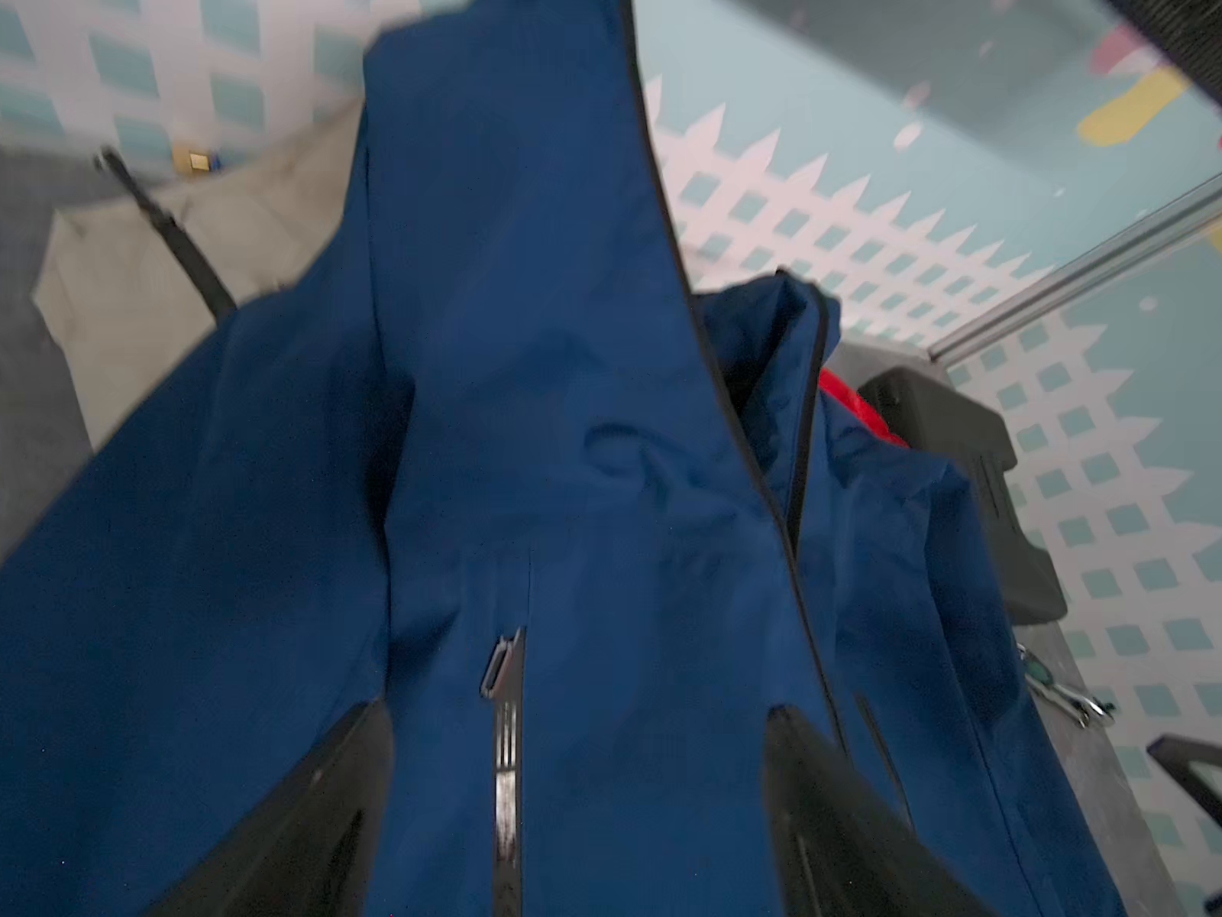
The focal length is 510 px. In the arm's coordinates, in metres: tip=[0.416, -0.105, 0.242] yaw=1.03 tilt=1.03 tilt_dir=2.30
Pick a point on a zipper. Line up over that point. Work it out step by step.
Zipper: pixel (704, 341)
Spot straight below the gripper: (416, 737)
Error right in the picture: about 0.119 m
Error up in the picture: about 0.182 m
Picture right, in the arm's axes = (cos(yaw), sin(yaw)) = (cos(1.03), sin(1.03)) = (0.515, 0.857)
Picture up, in the arm's axes = (-sin(yaw), cos(yaw)) = (-0.857, 0.515)
Move = error right * picture right + error up * picture up = 0.119 * (0.515, 0.857) + 0.182 * (-0.857, 0.515) = (-0.095, 0.196) m
Target = tip + move = (0.416, -0.105) + (-0.095, 0.196) = (0.321, 0.091) m
Length of the move = sqrt((-0.095)^2 + 0.196^2) = 0.218 m
Lined up already (within 0.02 m)? 0.218 >= 0.02, so no
